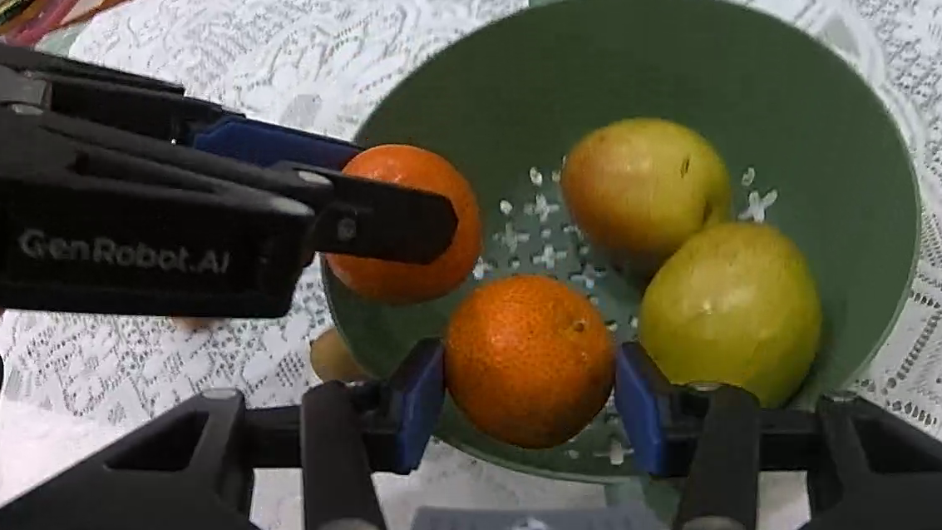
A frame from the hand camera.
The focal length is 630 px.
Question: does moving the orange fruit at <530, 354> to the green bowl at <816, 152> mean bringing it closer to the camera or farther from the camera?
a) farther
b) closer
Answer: a

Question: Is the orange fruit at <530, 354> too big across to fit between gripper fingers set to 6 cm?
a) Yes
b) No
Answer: b

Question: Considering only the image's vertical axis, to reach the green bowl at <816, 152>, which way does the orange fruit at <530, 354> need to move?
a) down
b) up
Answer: b

